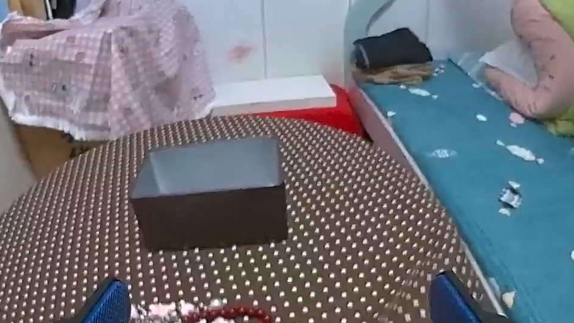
At which pixel can you see a dark box, and how far away, in meters?

(210, 210), 0.33 meters

